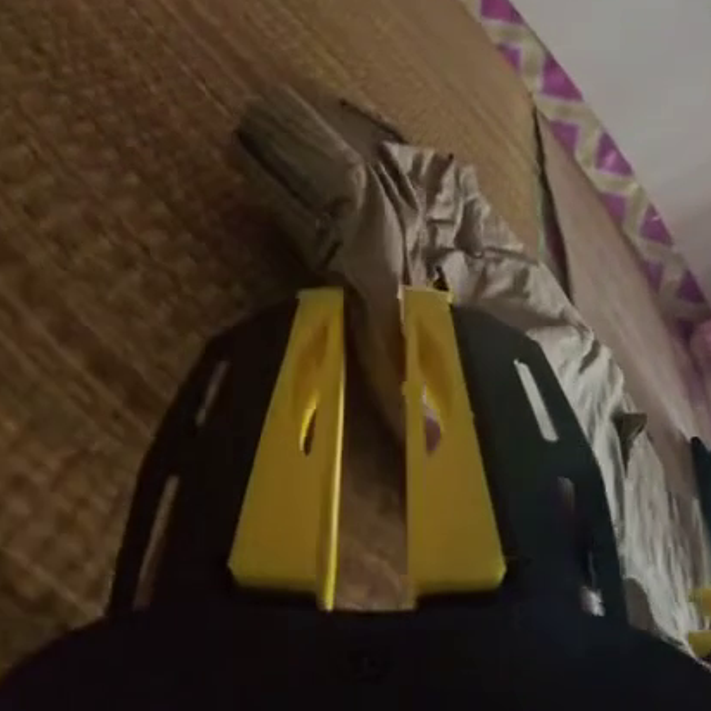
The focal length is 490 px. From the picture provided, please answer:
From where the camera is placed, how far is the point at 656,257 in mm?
2146

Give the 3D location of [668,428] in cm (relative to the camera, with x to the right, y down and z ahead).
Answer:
(72.2, 19.1, 98.9)

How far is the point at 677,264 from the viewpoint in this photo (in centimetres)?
214.2

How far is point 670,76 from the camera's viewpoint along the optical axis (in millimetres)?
1597

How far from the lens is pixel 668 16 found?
1429 mm

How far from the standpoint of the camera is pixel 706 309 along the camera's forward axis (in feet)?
7.340

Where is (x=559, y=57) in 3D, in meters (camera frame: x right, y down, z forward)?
(0.879, -1.255, 1.704)

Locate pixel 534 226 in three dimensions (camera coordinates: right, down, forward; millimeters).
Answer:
(314, -221, 794)

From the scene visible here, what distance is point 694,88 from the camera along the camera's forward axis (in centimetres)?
158.7

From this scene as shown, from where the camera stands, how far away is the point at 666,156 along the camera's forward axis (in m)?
1.834

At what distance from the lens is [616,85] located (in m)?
1.707

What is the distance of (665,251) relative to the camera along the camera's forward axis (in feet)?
6.938
